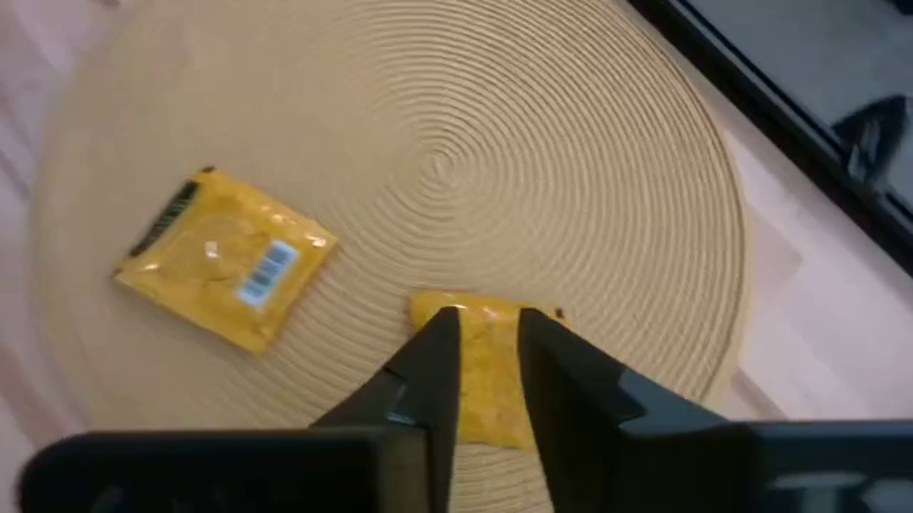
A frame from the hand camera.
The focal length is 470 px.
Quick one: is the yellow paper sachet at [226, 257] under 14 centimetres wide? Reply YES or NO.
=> YES
